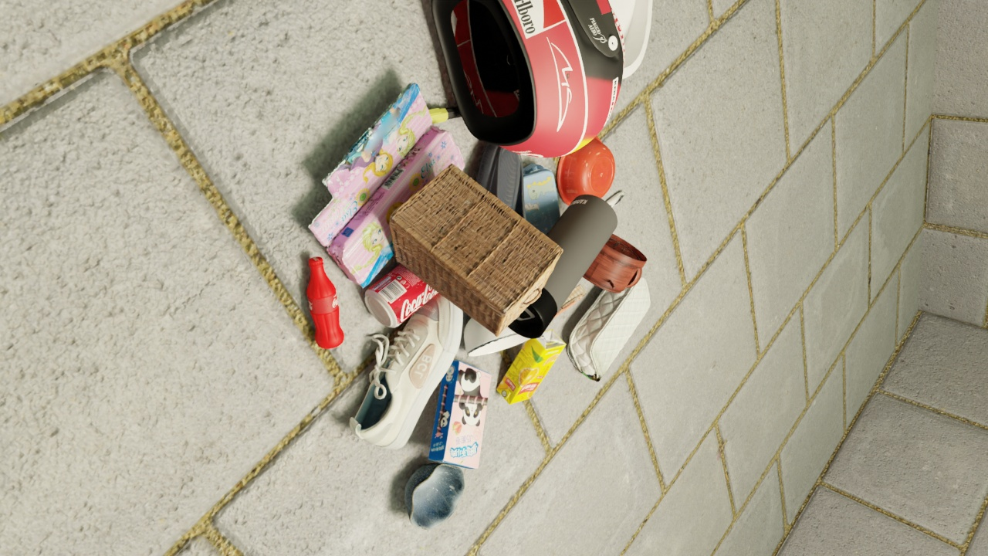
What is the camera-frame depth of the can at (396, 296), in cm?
96.5
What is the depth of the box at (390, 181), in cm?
89.9
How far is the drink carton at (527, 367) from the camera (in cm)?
118.7
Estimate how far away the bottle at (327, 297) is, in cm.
89.3
